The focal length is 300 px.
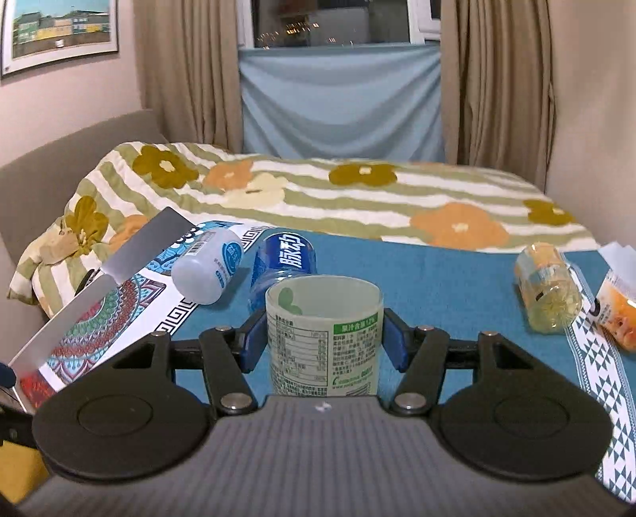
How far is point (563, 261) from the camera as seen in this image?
9.07 inches

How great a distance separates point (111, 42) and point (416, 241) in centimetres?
179.0

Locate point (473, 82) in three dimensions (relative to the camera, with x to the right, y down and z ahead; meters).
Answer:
(0.703, -0.765, 1.089)

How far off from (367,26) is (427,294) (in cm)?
148.5

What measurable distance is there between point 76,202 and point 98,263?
14.14 inches

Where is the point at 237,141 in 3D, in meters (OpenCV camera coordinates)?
(-0.493, -0.614, 1.606)

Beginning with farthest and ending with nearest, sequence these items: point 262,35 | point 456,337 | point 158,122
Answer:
point 158,122, point 262,35, point 456,337

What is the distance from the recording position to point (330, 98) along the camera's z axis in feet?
4.690

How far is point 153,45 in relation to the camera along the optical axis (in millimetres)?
1218

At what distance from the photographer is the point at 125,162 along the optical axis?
1.037 m

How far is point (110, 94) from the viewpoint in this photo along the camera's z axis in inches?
45.08

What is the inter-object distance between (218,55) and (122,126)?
627 millimetres

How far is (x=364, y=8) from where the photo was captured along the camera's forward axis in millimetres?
1145

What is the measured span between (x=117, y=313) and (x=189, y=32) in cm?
158.5

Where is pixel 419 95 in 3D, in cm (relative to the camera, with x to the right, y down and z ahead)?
(49.5, -77.2, 131.5)

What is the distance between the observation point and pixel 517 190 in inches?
37.52

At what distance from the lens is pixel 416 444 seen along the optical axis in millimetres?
43

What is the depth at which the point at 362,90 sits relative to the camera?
1.372 metres

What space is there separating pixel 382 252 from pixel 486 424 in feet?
1.082

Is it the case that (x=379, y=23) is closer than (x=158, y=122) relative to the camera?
Yes

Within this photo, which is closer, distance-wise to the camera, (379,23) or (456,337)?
(456,337)

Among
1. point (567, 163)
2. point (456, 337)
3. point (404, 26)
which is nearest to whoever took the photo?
point (456, 337)

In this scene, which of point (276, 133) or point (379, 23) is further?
point (276, 133)
